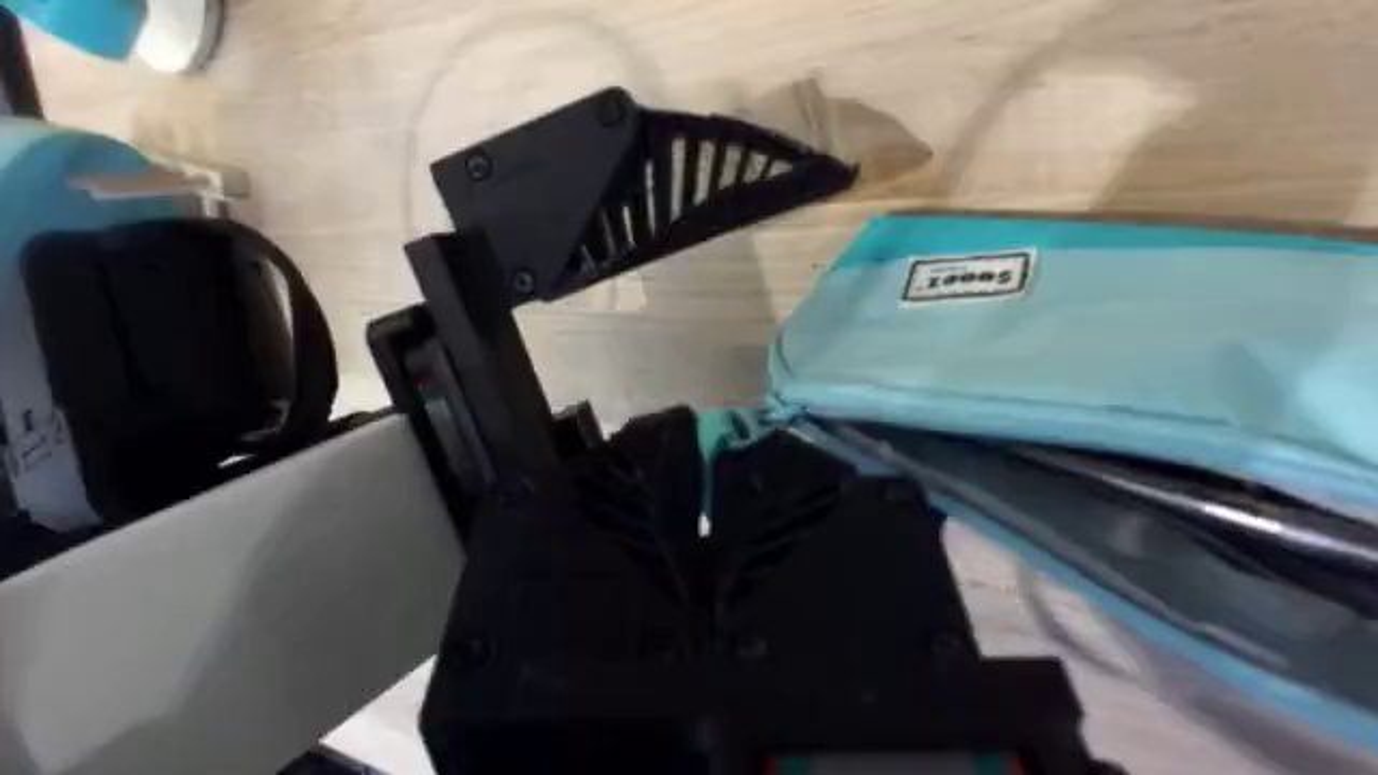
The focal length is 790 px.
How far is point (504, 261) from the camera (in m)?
0.194
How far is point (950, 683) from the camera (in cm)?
9.9
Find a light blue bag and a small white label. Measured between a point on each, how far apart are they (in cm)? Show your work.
Light blue bag: at (1165, 343), depth ≈ 19.6 cm
Small white label: at (987, 276), depth ≈ 22.5 cm
Gap in the image plane ≈ 3.9 cm
Depth gap = 22.5 − 19.6 = 2.9 cm
Distance = √(gap in the image plane² + depth gap²) = √(3.9² + 2.9²) = 4.9 cm
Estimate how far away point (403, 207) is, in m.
0.391
